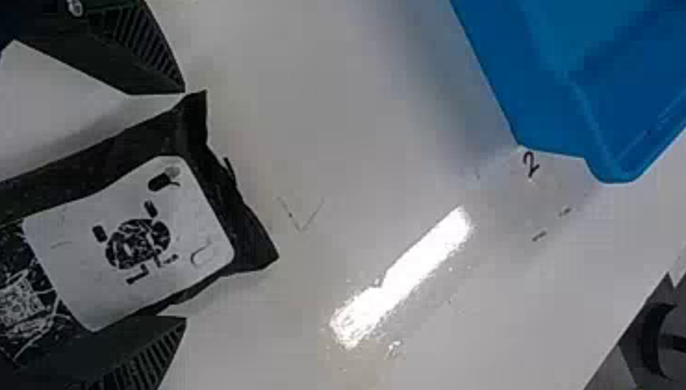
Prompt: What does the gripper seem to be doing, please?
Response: Picking up or placing a packet

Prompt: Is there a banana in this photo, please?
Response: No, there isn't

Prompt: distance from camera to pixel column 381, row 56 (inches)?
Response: ~10.0 in

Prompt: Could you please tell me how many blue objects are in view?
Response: One

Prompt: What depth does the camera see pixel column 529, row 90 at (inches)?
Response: ~10.1 in

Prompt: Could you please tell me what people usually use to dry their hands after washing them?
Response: A towel

